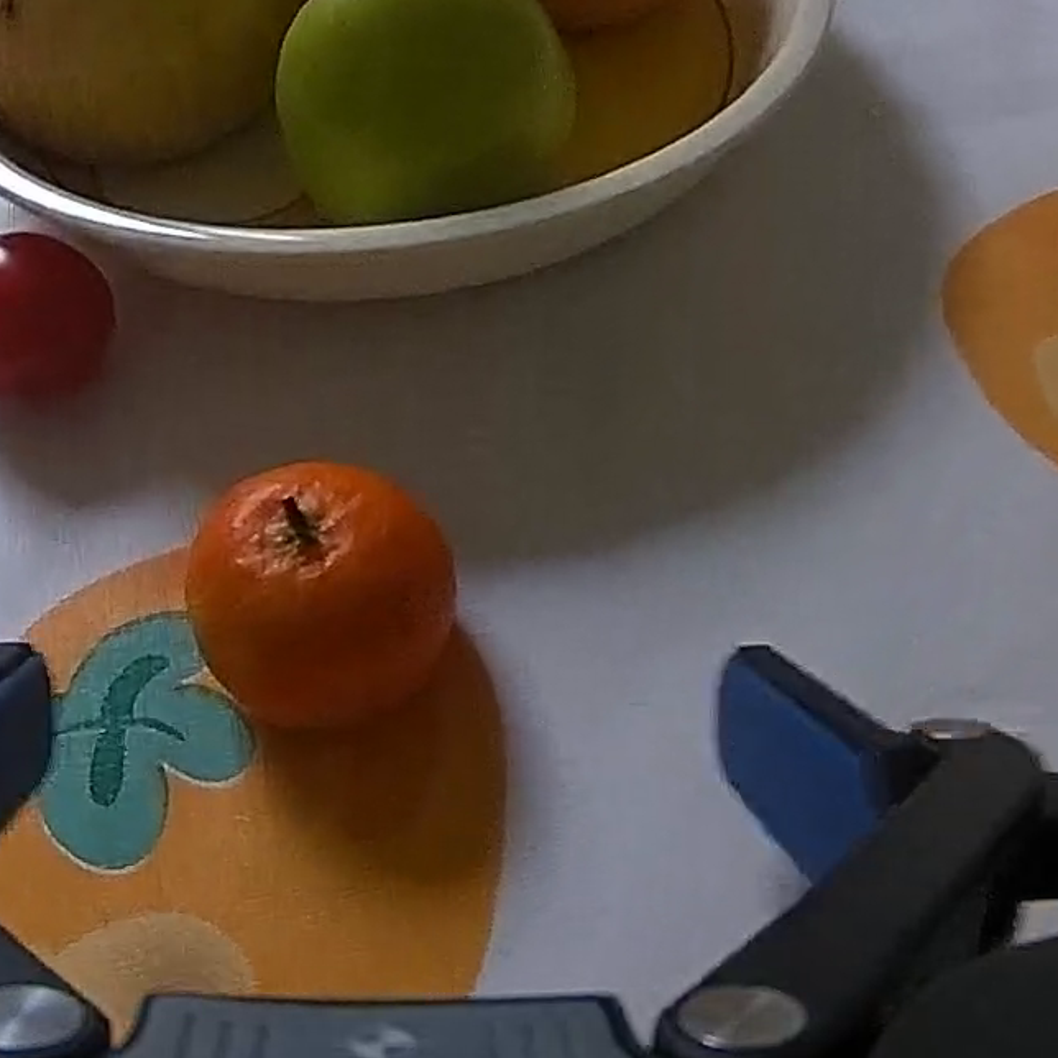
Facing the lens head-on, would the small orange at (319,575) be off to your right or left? Right.
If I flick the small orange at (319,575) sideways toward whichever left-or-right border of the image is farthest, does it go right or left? Right.
